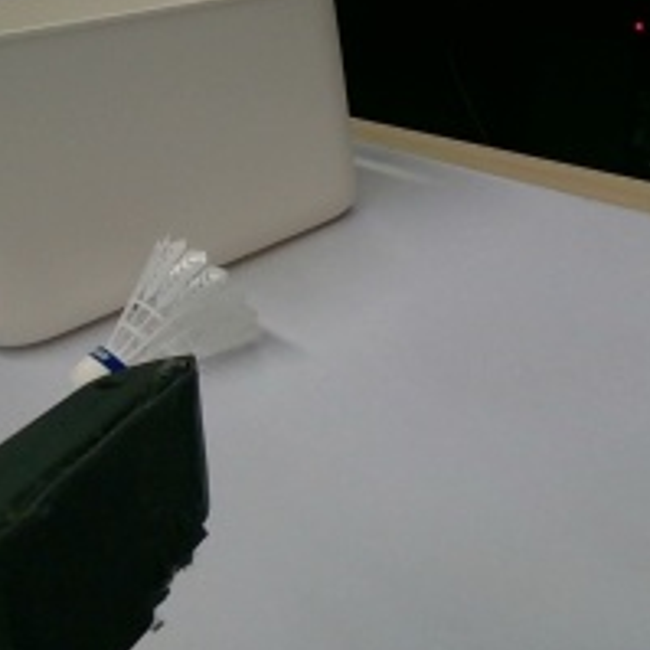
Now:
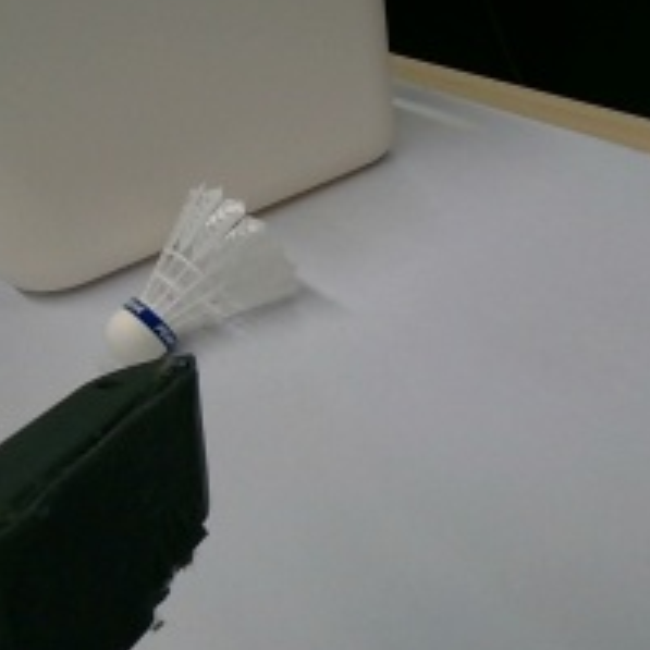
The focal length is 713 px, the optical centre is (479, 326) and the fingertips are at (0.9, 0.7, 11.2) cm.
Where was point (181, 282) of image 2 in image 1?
[145, 330]
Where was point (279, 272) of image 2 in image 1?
[241, 319]
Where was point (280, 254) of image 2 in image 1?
[242, 301]
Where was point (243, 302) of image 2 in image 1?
[207, 348]
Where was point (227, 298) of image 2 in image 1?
[190, 345]
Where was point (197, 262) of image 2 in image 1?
[161, 310]
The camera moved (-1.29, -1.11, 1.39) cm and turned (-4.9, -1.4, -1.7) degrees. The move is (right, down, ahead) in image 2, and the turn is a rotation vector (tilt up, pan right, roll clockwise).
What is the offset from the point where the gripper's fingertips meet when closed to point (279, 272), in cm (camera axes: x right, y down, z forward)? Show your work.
In image 1: (241, 319)
Lens distortion: small
With the camera's turn undone = (241, 319) rotated by (4.9, 1.4, 1.7) degrees = (260, 251)
Disparity in y = 251 − 272 = -21 px
Pixels from centre = 251 − 326 = -75 px
Depth = (focal length × move down − pixels from centre × move ahead) / disparity = (713 × (-1.11) − (-75) × 1.39) / (-21) = (-791.43 − (-104.25)) / (-21) = -687.18 / (-21) = 32.7 cm
Right of the camera = (x − centre x) × depth / focal length = (279 − 479) × 32.7 / 713 = -9.2 cm
Down from the camera = (y − centre y) × depth / focal length = (272 − 326) × 32.7 / 713 = -2.5 cm
Offset = (right, down, depth) − fingertips = (-9.2, -2.5, 32.7) − (0.9, 0.7, 11.2) = (-10.1, -3.2, 21.5) cm
Between the fingers? no
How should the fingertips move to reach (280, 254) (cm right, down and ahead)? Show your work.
In image 1: (242, 301)
Lens distortion: small
With the camera's turn undone = (242, 301) rotated by (4.9, 1.4, 1.7) degrees = (261, 233)
Disparity in y = 233 − 254 = -21 px
Pixels from centre = 233 − 326 = -93 px
Depth = (focal length × move down − pixels from centre × move ahead) / disparity = (713 × (-1.11) − (-93) × 1.39) / (-21) = (-791.43 − (-129.27)) / (-21) = -662.16 / (-21) = 31.5 cm
Right of the camera = (x − centre x) × depth / focal length = (280 − 479) × 31.5 / 713 = -8.8 cm
Down from the camera = (y − centre y) × depth / focal length = (254 − 326) × 31.5 / 713 = -3.2 cm
Offset = (right, down, depth) − fingertips = (-8.8, -3.2, 31.5) − (0.9, 0.7, 11.2) = (-9.7, -3.9, 20.3) cm
Between the fingers? no
